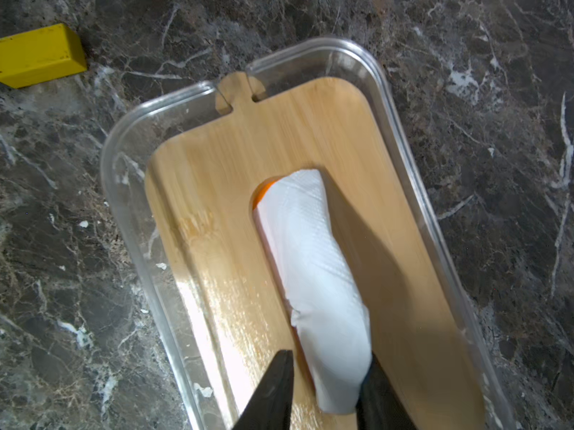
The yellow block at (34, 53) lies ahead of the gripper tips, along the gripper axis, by 15.4 centimetres.
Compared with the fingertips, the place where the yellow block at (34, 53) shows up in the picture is higher.
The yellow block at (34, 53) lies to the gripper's left.
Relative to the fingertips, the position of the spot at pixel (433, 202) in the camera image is higher.
